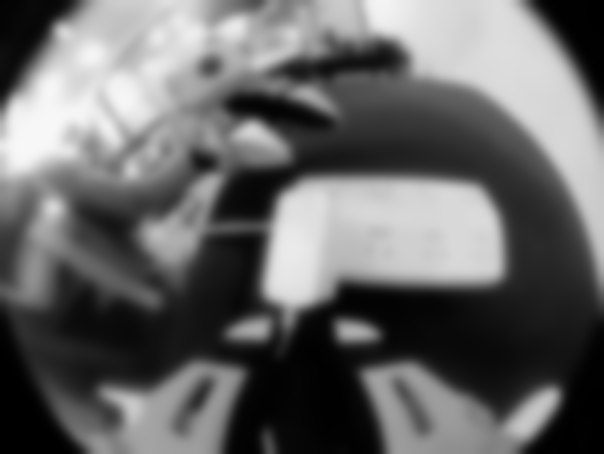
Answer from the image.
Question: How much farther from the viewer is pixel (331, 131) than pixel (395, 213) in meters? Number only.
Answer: 0.153

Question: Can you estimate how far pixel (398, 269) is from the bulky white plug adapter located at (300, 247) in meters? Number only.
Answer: 0.078

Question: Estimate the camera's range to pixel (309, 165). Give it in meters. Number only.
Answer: 0.262

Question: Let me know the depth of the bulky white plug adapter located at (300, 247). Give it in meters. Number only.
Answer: 0.106

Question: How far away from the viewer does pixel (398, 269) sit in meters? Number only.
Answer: 0.133

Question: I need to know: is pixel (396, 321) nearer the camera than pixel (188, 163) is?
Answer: Yes.

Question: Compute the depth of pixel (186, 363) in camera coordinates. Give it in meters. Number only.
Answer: 0.148

